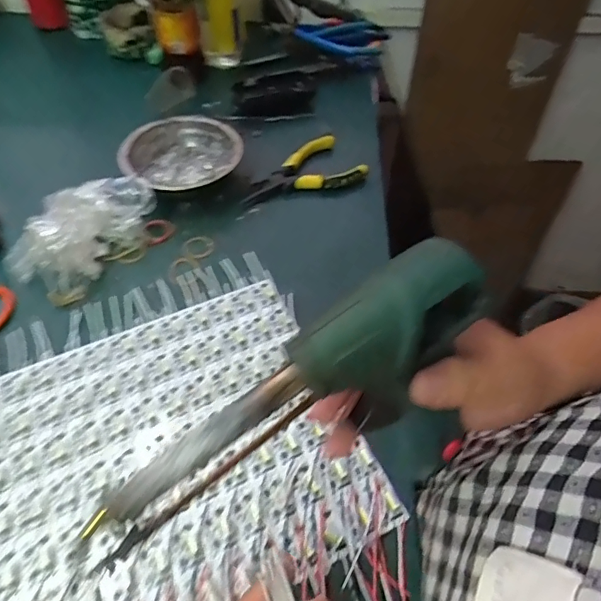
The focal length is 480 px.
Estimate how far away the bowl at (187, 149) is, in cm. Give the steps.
Edges: (118, 166), (243, 141)
True span across the line of sight ≈ 14.5 cm
Span in the image = √((243 − 118)² + (166 − 141)²) = 127 px
Depth = focal length × true span ÷ span in the image = 480 × 14.5 ÷ 127 = 54.8 cm
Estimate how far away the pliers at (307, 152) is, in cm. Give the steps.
Edges: (246, 197), (368, 174)
True span across the line of sight ≈ 14.0 cm
Span in the image = √((368 − 246)² + (197 − 174)²) = 124 px
Depth = focal length × true span ÷ span in the image = 480 × 14.0 ÷ 124 = 54.2 cm
